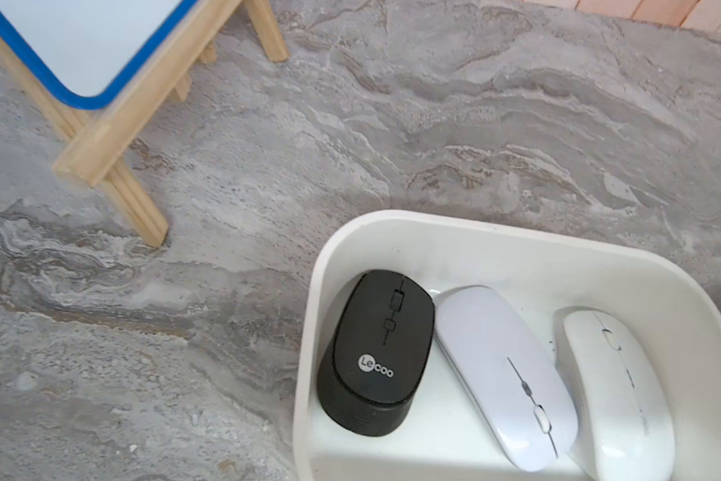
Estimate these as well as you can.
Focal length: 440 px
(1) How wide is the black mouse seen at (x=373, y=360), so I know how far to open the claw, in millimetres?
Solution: 54
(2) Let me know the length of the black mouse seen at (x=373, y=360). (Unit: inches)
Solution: 3.7
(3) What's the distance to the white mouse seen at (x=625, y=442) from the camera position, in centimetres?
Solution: 25.2
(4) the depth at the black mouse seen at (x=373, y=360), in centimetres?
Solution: 24.5
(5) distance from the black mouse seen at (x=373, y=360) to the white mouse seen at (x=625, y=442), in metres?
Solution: 0.152
